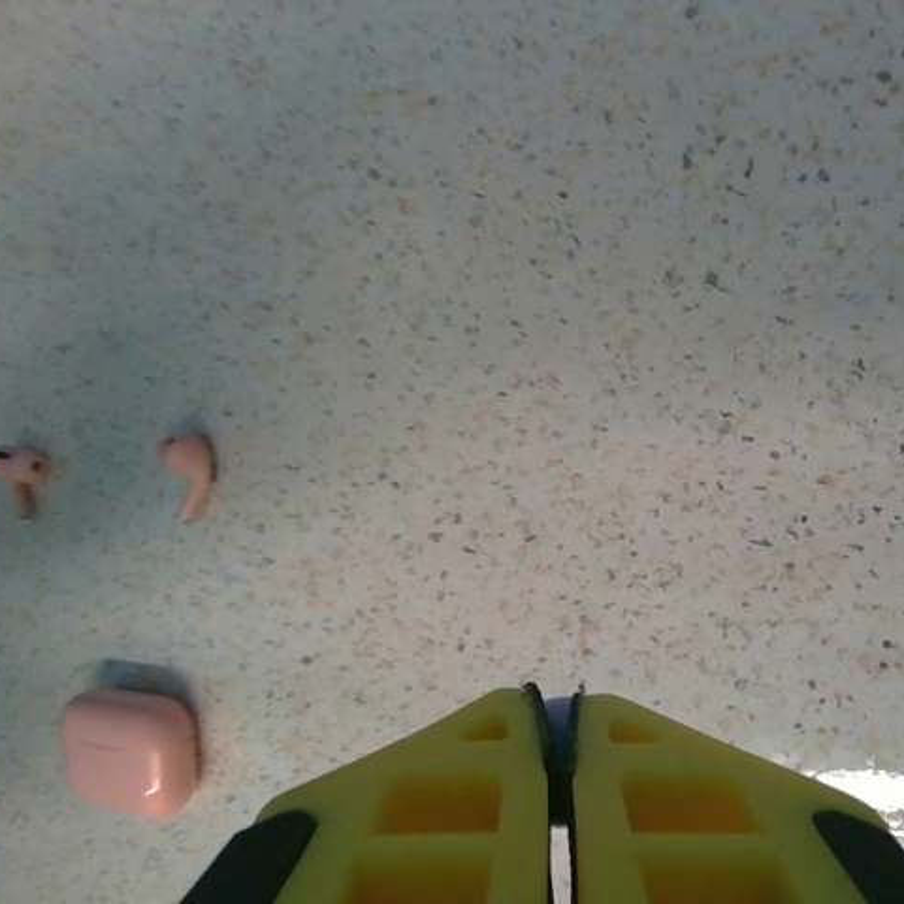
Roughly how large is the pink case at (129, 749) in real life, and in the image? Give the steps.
True size ~ 4.3 cm
Edges: (129, 692), (129, 812)
Apparent size = 812 - 692 = 120 px
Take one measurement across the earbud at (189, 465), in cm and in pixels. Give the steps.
True size ~ 2.6 cm
Edges: (181, 437), (203, 507)
Apparent size = sqrt((203 - 181)**2 + (507 - 437)**2) = 73 px
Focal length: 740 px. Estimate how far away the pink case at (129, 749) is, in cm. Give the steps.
Depth = focal length * true size / apparent size = 740 * 4.3 / 120 = 26.5 cm
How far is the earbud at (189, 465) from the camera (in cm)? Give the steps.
Depth = focal length * true size / apparent size = 740 * 2.6 / 73 = 26.4 cm
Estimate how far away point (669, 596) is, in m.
0.199
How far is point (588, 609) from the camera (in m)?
0.209
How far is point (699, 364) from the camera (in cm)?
19.2
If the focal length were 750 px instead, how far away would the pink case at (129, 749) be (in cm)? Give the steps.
Depth = focal length * true size / apparent size = 750 * 4.3 / 120 = 26.9 cm
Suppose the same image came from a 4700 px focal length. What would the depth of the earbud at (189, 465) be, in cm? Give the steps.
Depth = focal length * true size / apparent size = 4700 * 2.6 / 73 = 167.4 cm
